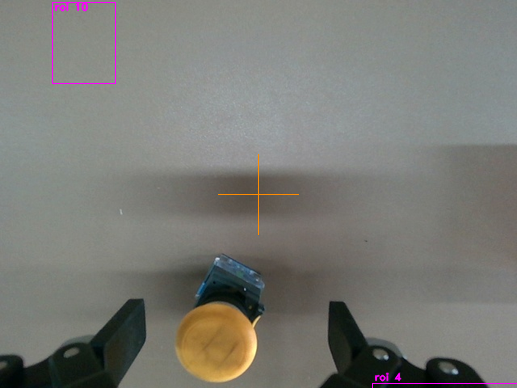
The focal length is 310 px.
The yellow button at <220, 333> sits 0.02 m from the gripper's fingertips.
